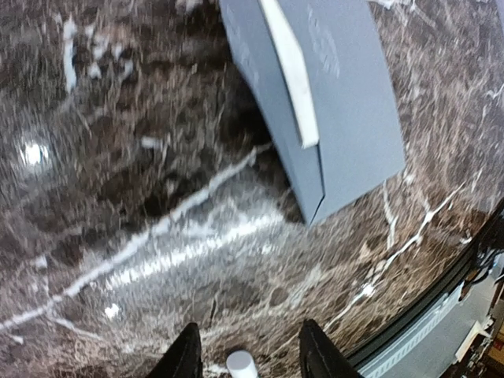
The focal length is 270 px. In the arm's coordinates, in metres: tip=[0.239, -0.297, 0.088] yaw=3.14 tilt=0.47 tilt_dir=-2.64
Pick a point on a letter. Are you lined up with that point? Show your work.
Letter: pixel (290, 72)
Where the gripper would land: (202, 259)
Offset right in the image ≈ 0.057 m
Offset up in the image ≈ 0.110 m
Image right, in the arm's axes = (cos(yaw), sin(yaw)) = (cos(3.14), sin(3.14)) = (-1.000, 0.002)
Image up, in the arm's axes = (-sin(yaw), cos(yaw)) = (-0.002, -1.000)
Move = offset right × image right + offset up × image up = 0.057 × (-1.000, 0.002) + 0.110 × (-0.002, -1.000) = (-0.057, -0.110) m
Target = tip + move = (0.239, -0.297) + (-0.057, -0.110) = (0.182, -0.407) m
Distance to move = √((-0.057)² + (-0.110)²) = 0.124 m
Lined up (within 0.02 m)? 0.124 ≥ 0.02, so no
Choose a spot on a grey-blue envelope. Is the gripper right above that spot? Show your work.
Grey-blue envelope: pixel (354, 103)
Where the gripper would land: (202, 259)
Offset right in the image ≈ 0.111 m
Offset up in the image ≈ 0.095 m
Image right, in the arm's axes = (cos(yaw), sin(yaw)) = (cos(3.14), sin(3.14)) = (-1.000, 0.002)
Image up, in the arm's axes = (-sin(yaw), cos(yaw)) = (-0.002, -1.000)
Move = offset right × image right + offset up × image up = 0.111 × (-1.000, 0.002) + 0.095 × (-0.002, -1.000) = (-0.111, -0.095) m
Target = tip + move = (0.239, -0.297) + (-0.111, -0.095) = (0.128, -0.392) m
Distance to move = √((-0.111)² + (-0.095)²) = 0.146 m
Lined up (within 0.02 m)? 0.146 ≥ 0.02, so no
